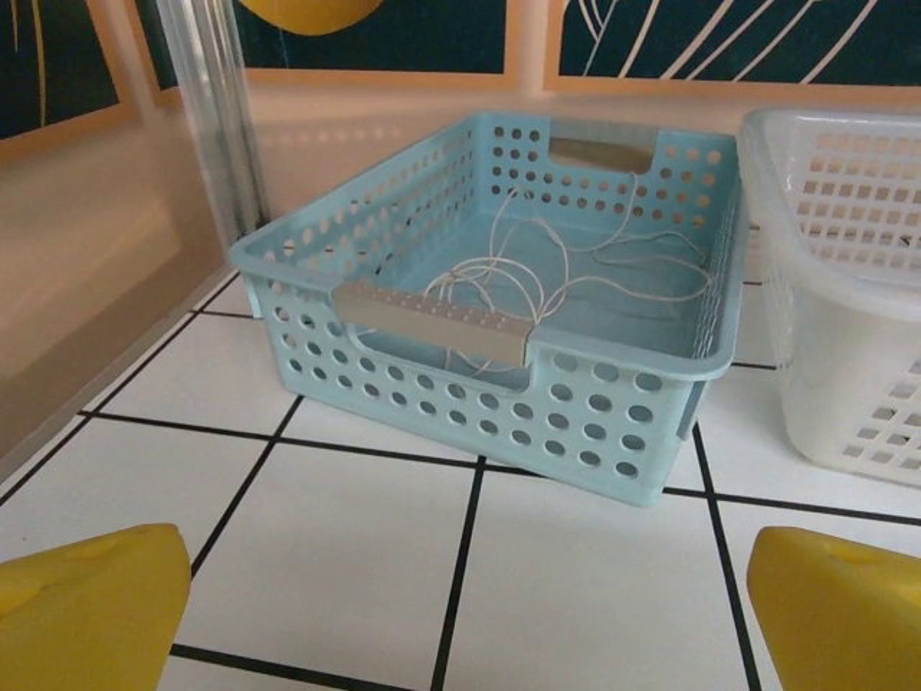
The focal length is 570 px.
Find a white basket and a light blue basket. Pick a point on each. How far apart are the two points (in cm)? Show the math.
White basket: at (832, 179), depth ≈ 36.8 cm
Light blue basket: at (596, 413), depth ≈ 21.2 cm
Difference across the image ≈ 23.6 cm
Depth difference = 36.8 − 21.2 = 15.6 cm
Straight-line distance = √(difference across the image² + depth difference²) = √(23.6² + 15.6²) = 28.3 cm
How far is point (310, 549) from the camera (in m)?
0.22
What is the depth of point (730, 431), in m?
0.27
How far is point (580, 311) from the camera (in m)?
0.36
